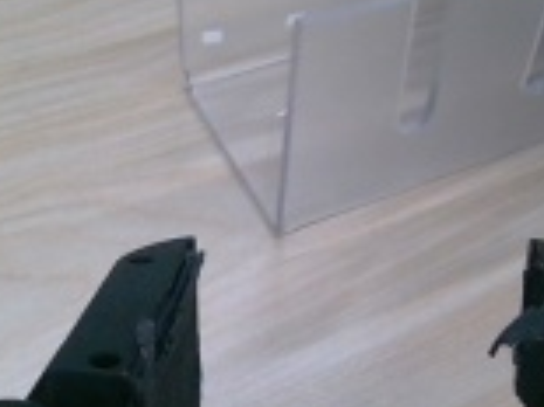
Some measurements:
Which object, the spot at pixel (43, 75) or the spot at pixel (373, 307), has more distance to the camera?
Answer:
The spot at pixel (43, 75).
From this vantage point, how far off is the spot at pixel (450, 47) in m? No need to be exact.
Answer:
Approximately 0.17 metres.
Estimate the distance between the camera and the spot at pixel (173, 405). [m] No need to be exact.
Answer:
Roughly 0.09 metres from the viewpoint.
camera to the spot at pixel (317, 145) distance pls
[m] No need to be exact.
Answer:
Its depth is about 0.18 metres.
